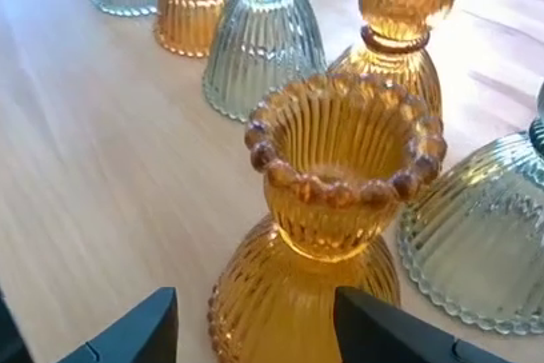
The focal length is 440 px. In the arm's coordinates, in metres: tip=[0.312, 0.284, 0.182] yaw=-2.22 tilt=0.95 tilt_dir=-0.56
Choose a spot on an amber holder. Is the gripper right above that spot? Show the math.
Amber holder: at (327, 252)
Going straight down, the gripper lands at: (268, 337)
Gap right in the image ≈ 0.016 m
Gap up in the image ≈ 0.011 m
Image right, in the arm's axes = (cos(yaw), sin(yaw)) = (cos(-2.22), sin(-2.22)) = (-0.605, -0.797)
Image up, in the arm's axes = (-sin(yaw), cos(yaw)) = (0.797, -0.605)
Move = gap right × image right + gap up × image up = 0.016 × (-0.605, -0.797) + 0.011 × (0.797, -0.605) = (-0.001, -0.019) m
New position = tip + move = (0.312, 0.284) + (-0.001, -0.019) = (0.311, 0.265) m
Distance to move = √((-0.001)² + (-0.019)²) = 0.019 m
Lined up (within 0.02 m)? 0.019 < 0.02, so yes
